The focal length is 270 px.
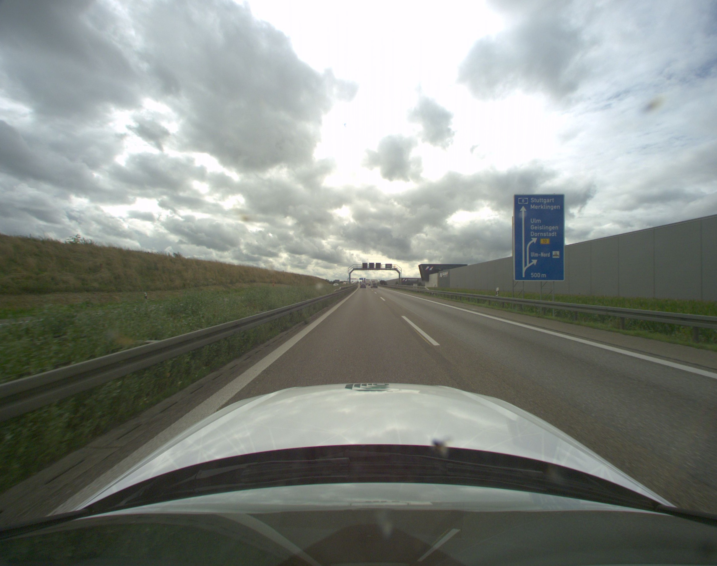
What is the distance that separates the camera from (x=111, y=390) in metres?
2.91

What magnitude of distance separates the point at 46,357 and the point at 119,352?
0.62 metres

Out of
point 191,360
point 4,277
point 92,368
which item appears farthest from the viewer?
point 4,277

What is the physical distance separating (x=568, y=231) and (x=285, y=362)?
19.9 metres

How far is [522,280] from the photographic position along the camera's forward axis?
17.9m

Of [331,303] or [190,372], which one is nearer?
[190,372]

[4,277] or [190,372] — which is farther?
[4,277]

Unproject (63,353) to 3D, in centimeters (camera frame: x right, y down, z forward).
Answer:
(-315, 75, 282)

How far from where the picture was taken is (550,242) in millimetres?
17930

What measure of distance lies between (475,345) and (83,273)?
3199 centimetres

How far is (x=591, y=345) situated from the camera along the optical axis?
649 cm

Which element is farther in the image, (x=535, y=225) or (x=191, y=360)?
(x=535, y=225)

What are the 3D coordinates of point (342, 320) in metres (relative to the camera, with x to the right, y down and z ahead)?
(-0.90, 1.65, 11.36)

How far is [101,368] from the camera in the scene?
2893 mm

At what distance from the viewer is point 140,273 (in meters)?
29.9

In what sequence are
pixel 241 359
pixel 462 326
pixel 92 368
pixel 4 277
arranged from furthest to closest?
1. pixel 4 277
2. pixel 462 326
3. pixel 241 359
4. pixel 92 368

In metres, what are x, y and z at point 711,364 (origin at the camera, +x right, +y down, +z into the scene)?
(6.32, 1.50, 4.88)

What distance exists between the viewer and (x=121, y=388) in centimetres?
305

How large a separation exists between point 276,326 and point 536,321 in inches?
394

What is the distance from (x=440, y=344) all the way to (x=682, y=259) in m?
69.7

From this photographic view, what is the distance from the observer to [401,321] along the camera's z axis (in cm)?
1112

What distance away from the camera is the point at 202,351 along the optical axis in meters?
4.66

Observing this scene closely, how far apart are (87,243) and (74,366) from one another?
37852mm
